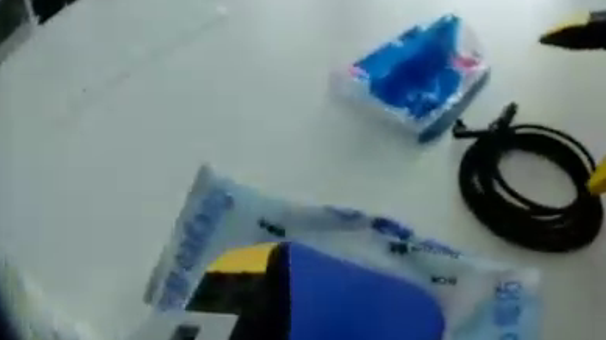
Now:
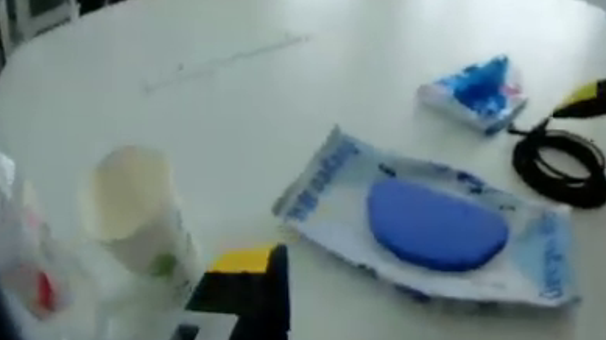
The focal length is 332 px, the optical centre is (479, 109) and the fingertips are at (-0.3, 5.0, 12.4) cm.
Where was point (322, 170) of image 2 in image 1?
[187, 240]
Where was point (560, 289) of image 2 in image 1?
out of view
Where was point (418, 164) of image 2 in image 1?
[314, 213]
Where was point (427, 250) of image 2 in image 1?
out of view
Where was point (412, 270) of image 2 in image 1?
out of view
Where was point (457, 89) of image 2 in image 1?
[377, 78]
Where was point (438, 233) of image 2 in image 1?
[340, 333]
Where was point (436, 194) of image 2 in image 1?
[340, 262]
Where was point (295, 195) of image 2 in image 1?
[163, 279]
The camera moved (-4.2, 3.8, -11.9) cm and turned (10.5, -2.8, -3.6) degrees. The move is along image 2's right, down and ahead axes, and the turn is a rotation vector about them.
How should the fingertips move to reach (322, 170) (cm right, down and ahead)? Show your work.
Same point in image 1: (187, 240)
Lens distortion: too large to triangulate
Depth ≈ 23.4 cm
Right of the camera ≈ -12.2 cm
Down from the camera ≈ 4.8 cm
Offset = (right, down, depth) - fingertips = (-12.2, 4.8, 23.4) - (-0.3, 5.0, 12.4) = (-11.9, -0.2, 11.0) cm
Would closing now pinch that exact spot? no
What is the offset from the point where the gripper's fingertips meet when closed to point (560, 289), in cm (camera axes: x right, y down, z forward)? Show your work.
Same point in image 1: out of view, so can't triangulate
Depth ≈ 19.0 cm
Right of the camera ≈ 5.3 cm
Down from the camera ≈ 11.8 cm
Offset = (right, down, depth) - fingertips = (5.3, 11.8, 19.0) - (-0.3, 5.0, 12.4) = (5.6, 6.8, 6.6) cm
Would closing now pinch that exact spot? no
